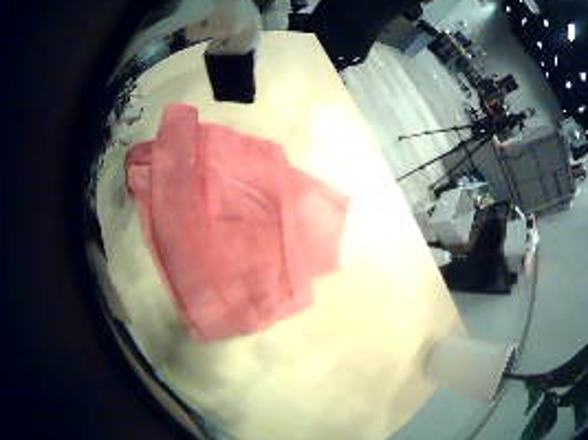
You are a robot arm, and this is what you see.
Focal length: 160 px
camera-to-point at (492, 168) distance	74 centimeters
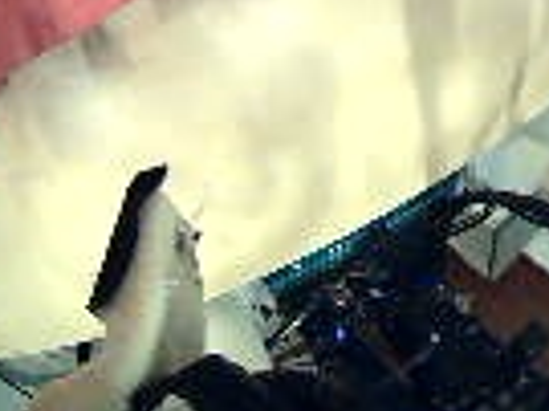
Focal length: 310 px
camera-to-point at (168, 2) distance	15 centimeters
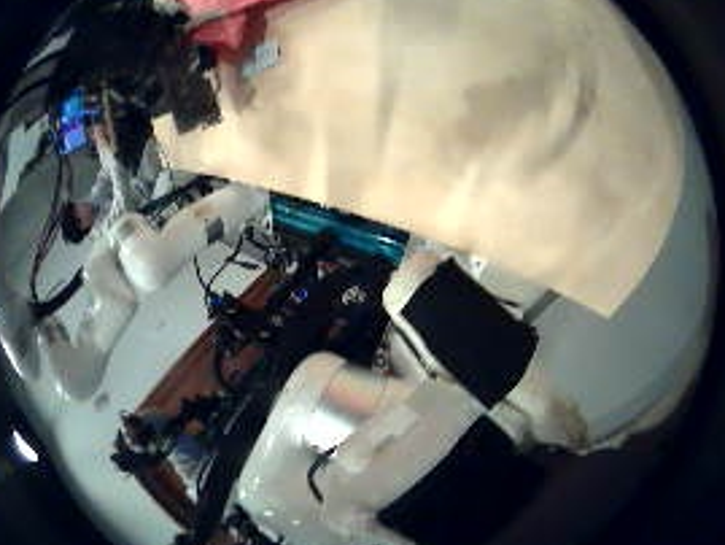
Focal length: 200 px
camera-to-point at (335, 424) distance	14 centimeters
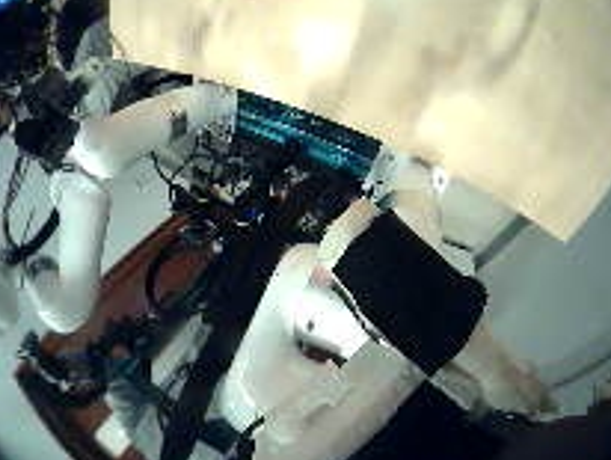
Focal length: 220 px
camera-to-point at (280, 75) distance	31 centimeters
